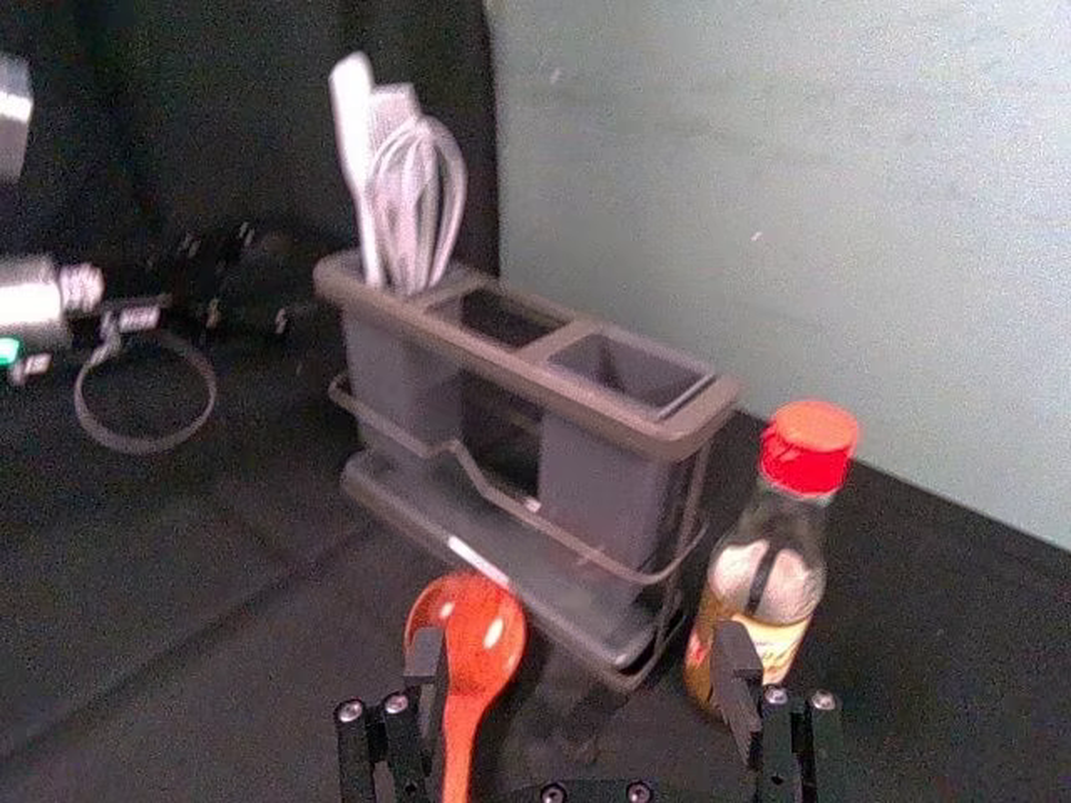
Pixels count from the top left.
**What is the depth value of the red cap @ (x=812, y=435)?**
~239 mm.

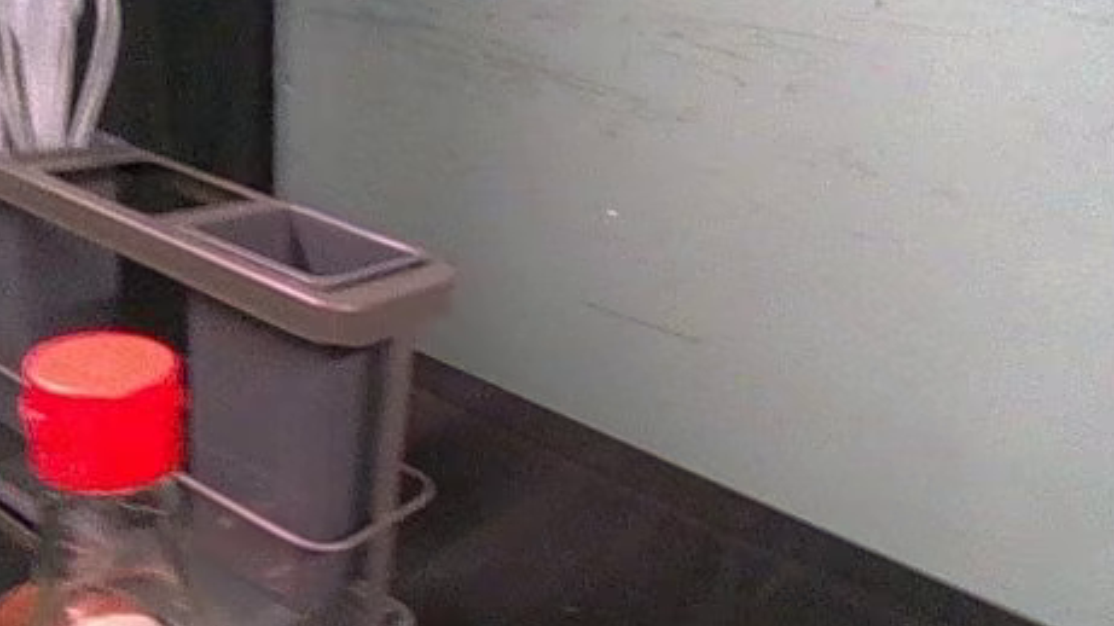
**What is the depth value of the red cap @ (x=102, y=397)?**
~176 mm.

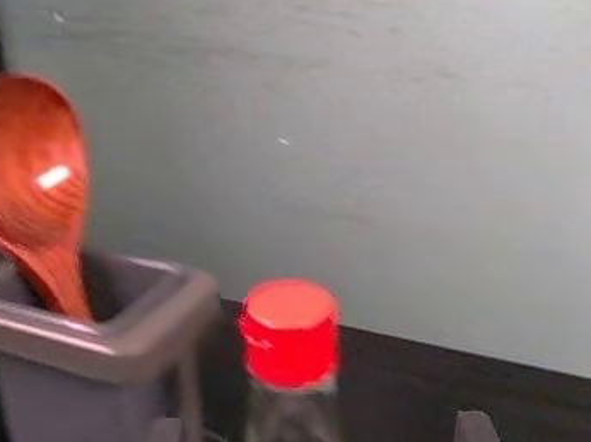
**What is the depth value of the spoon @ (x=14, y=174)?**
~257 mm.

